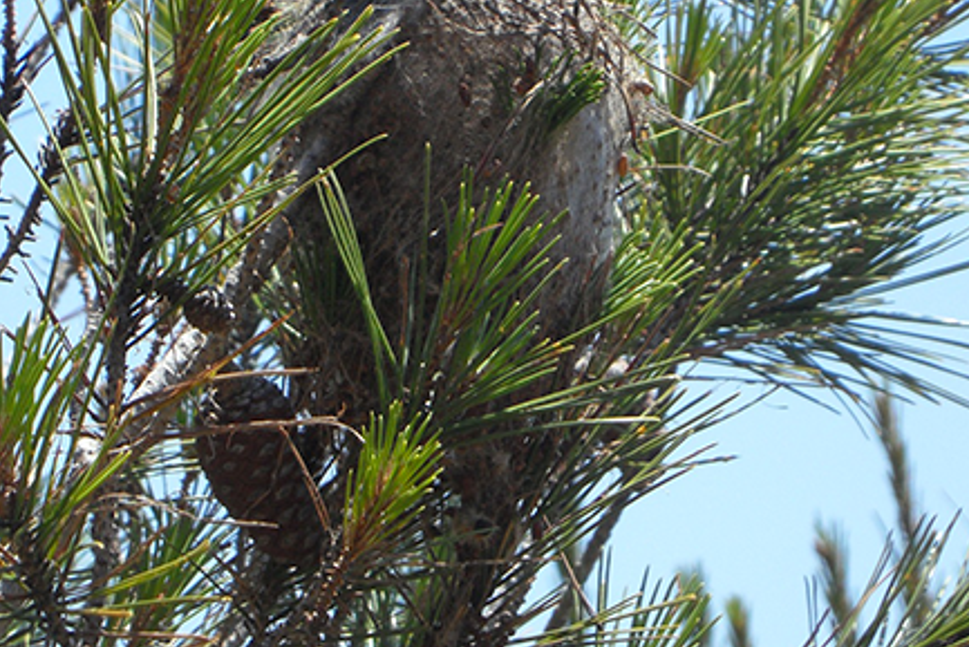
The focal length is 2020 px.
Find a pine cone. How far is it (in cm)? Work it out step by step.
Location: (260, 466)
Edges: (227, 374), (303, 565)
Size in pixels = √((303 − 227)² + (565 − 374)²) = 206 px
Real size ≈ 7.5 cm
Depth = focal length × real size / size in pixels = 2020 × 7.5 / 206 = 73.5 cm
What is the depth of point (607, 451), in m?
0.791
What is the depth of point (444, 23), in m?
0.877
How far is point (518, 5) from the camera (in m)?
0.893
